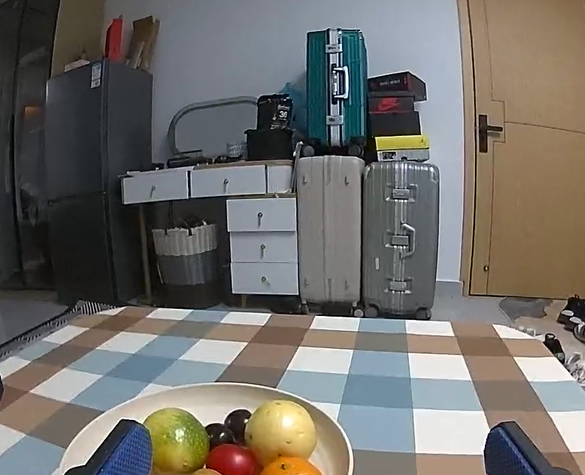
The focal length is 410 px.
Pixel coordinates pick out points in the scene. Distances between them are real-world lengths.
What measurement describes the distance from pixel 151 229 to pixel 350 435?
9.077 ft

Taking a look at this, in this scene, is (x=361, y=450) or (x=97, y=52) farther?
(x=97, y=52)

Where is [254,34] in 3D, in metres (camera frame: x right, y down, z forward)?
(-0.321, -1.640, 2.960)

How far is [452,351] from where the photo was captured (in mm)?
526

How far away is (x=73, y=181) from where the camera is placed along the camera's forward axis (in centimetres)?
275.9

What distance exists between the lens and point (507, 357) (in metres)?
0.495

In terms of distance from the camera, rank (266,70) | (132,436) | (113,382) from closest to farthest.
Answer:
1. (132,436)
2. (113,382)
3. (266,70)

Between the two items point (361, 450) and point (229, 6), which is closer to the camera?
point (361, 450)

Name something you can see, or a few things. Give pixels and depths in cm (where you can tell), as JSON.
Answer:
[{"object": "door", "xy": [531, 132], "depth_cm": 265.5}, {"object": "cream plate", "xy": [87, 447]}, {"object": "checked tablecloth", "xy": [432, 383], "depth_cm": 43.2}, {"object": "drawer desk", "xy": [263, 242], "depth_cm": 248.4}]

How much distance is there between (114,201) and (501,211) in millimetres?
2842

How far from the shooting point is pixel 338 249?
237.3cm

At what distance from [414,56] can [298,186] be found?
1426 mm

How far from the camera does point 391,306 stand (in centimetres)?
233.0

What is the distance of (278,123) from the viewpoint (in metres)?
2.406

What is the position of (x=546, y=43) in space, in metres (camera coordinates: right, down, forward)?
(1.933, -1.660, 2.517)

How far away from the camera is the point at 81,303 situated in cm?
284.7

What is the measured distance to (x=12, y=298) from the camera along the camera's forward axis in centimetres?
309.1

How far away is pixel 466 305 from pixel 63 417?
280.2 cm
